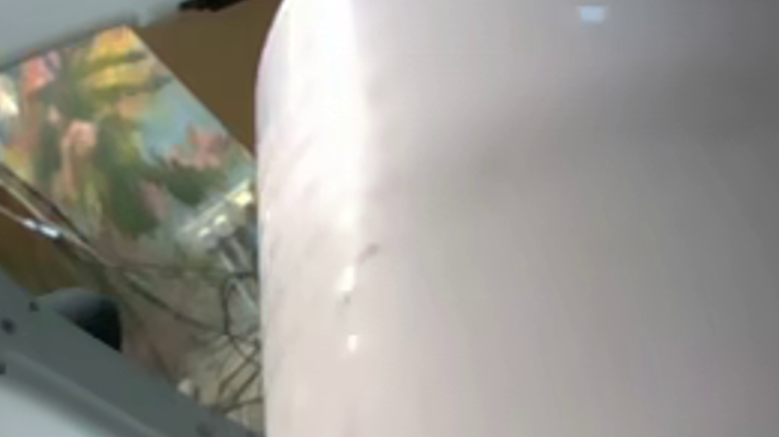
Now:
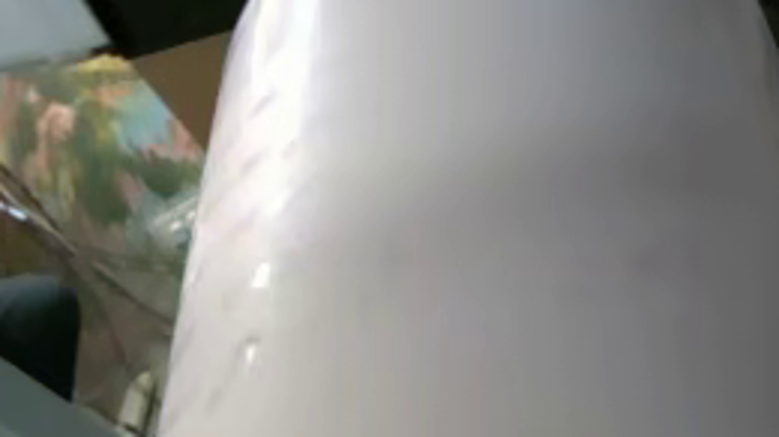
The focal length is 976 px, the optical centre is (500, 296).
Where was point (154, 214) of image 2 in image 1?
[182, 221]
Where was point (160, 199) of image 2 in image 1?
[187, 206]
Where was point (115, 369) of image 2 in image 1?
[157, 378]
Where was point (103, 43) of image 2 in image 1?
out of view
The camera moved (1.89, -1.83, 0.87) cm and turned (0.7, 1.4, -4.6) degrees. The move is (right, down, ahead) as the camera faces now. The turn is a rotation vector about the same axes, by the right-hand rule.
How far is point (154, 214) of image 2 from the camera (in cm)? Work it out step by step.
Match in image 1: (182, 221)
Lens distortion: small
With the camera's turn undone = (182, 221) rotated by (-0.7, -1.4, 4.6) degrees = (162, 206)
Disparity in x = 162 − 154 = 8 px, too small to triangulate
Depth ≈ 273.0 cm
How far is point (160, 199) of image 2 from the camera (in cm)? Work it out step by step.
Match in image 1: (187, 206)
Lens distortion: small
With the camera's turn undone = (187, 206) rotated by (-0.7, -1.4, 4.6) degrees = (169, 191)
Disparity in x = 169 − 160 = 9 px, too small to triangulate
Depth ≈ 270.7 cm
